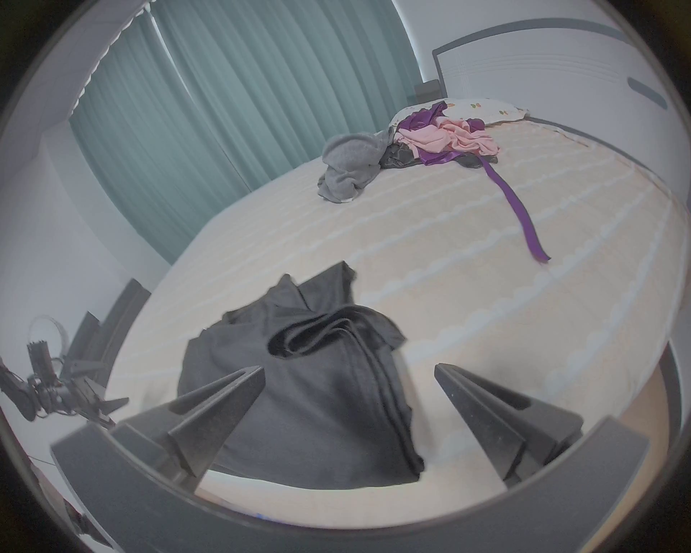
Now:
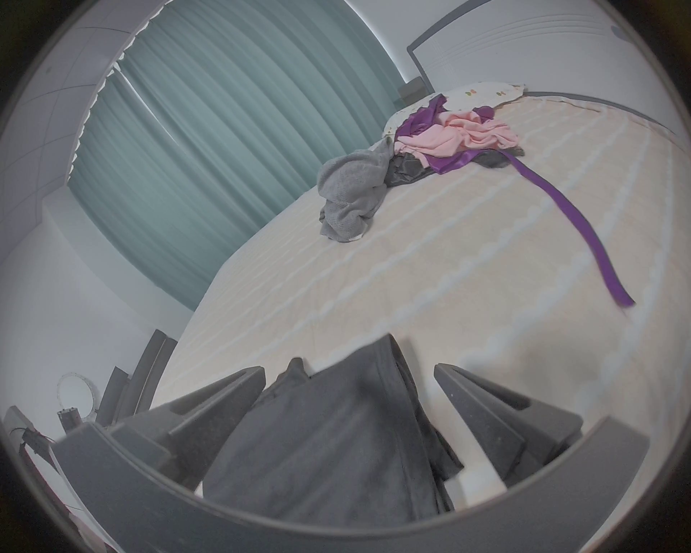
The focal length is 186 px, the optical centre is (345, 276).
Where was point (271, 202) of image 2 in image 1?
[268, 166]
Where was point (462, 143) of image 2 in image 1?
[450, 144]
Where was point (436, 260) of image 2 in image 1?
[404, 218]
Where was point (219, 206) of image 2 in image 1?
[216, 161]
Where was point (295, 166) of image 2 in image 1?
[300, 136]
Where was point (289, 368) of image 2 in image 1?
[280, 281]
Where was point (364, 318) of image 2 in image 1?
[344, 250]
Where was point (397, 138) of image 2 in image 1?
[398, 130]
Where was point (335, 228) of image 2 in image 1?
[331, 189]
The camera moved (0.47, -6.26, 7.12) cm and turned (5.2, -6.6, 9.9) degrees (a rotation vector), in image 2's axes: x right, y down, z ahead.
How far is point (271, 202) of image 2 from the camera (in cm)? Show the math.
In image 1: (268, 166)
Lens distortion: too large to triangulate
Depth by eye ~ 146.1 cm
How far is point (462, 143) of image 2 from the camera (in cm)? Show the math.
In image 1: (450, 144)
Lens distortion: too large to triangulate
Depth by eye ~ 27.7 cm
